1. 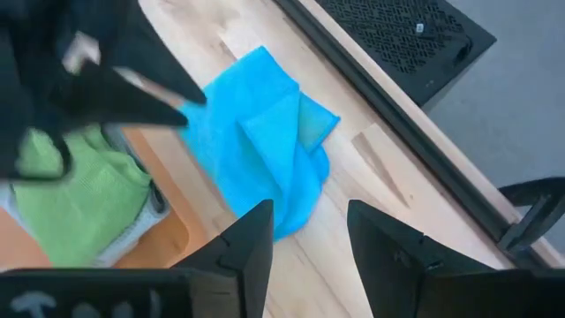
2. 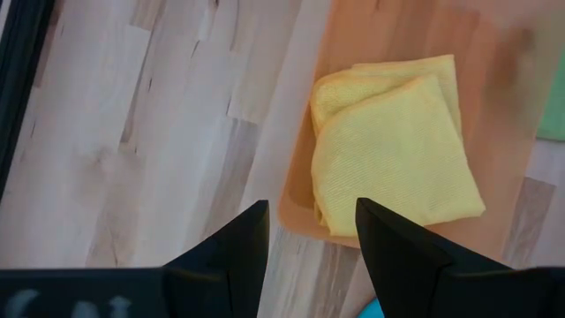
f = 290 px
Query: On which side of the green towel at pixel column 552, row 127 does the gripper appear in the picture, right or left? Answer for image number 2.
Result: Left
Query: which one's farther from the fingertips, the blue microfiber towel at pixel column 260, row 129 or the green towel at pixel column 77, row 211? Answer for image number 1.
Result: The green towel
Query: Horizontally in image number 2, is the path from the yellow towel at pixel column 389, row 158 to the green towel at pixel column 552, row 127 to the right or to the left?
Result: Right
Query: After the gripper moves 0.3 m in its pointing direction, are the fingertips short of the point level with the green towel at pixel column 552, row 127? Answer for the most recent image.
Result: No
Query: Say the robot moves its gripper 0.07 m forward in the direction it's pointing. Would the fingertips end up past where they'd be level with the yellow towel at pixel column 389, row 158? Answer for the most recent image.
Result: No
